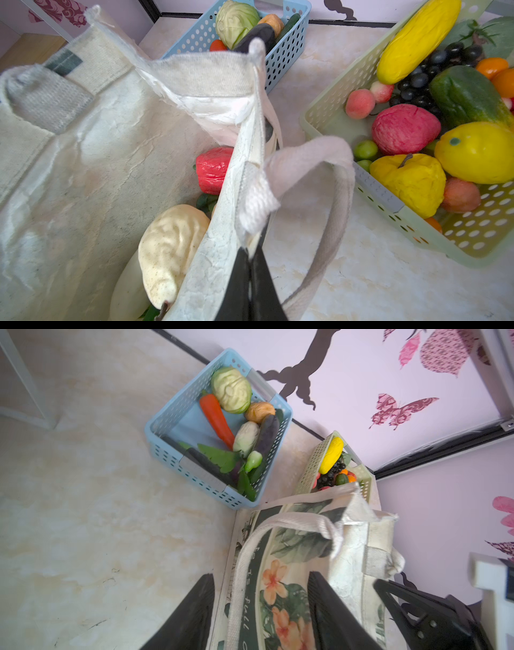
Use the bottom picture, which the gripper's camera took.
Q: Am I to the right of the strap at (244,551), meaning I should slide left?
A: yes
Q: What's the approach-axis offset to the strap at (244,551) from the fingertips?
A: about 11.1 cm
